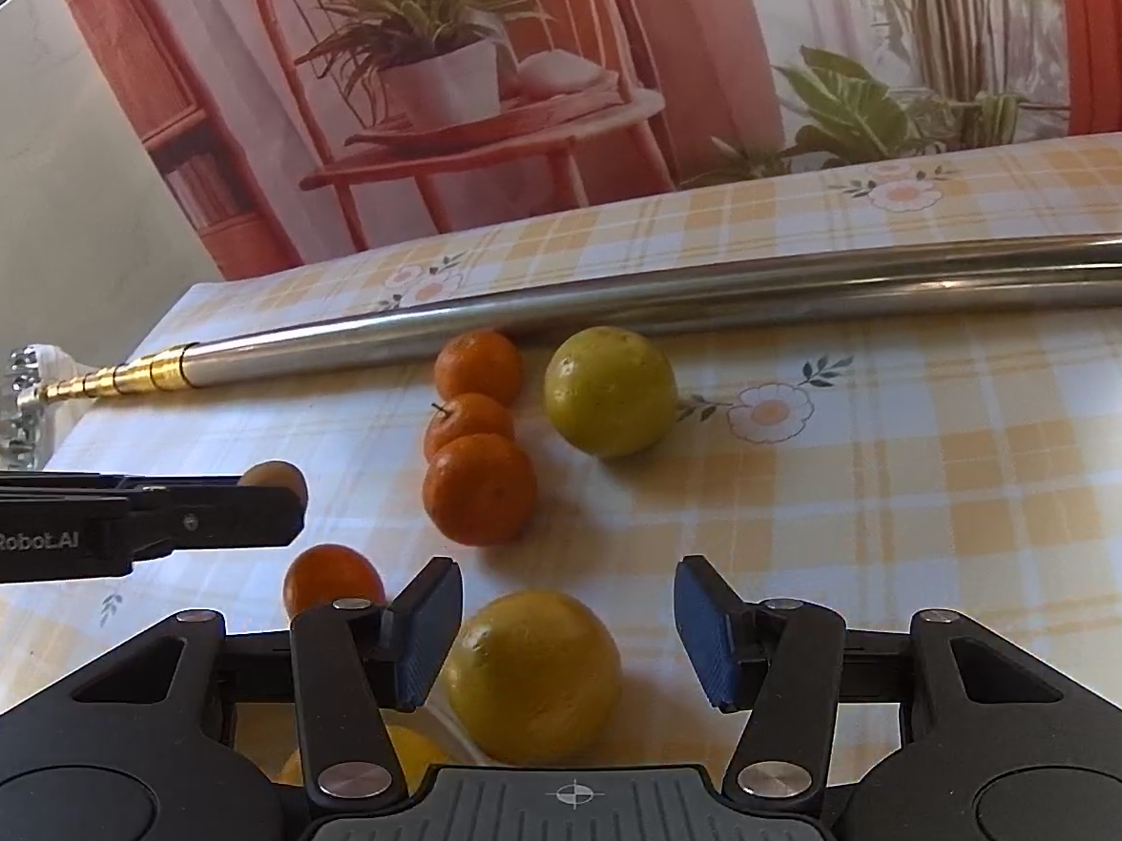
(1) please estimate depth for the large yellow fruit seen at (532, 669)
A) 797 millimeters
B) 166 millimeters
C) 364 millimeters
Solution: B
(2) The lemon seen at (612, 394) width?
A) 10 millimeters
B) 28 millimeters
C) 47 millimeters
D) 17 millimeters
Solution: C
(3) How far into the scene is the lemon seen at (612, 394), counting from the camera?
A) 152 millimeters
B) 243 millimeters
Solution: B
